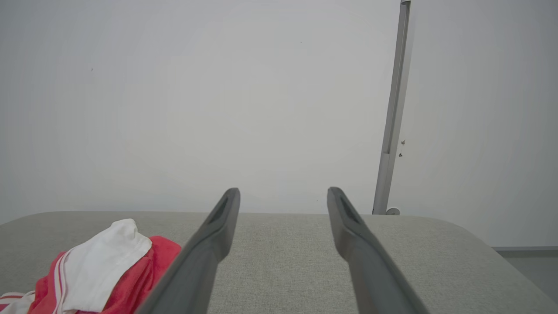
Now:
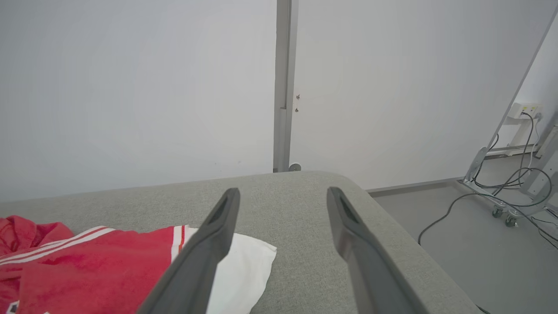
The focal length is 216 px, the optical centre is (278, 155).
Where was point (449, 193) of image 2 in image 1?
out of view
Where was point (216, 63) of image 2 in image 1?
[331, 112]
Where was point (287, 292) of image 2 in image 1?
out of view
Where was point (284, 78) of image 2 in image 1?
[390, 124]
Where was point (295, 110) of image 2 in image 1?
[399, 154]
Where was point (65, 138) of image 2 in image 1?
[208, 166]
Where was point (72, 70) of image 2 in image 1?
[225, 117]
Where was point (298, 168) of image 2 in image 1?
[396, 213]
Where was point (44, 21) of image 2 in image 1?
[213, 83]
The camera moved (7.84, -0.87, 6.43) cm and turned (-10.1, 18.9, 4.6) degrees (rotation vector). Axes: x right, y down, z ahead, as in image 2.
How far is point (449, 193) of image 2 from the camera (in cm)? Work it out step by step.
In image 1: out of view, so can't triangulate
Depth ~ 101.1 cm
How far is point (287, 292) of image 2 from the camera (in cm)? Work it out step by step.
In image 1: out of view, so can't triangulate
Depth ~ 23.5 cm
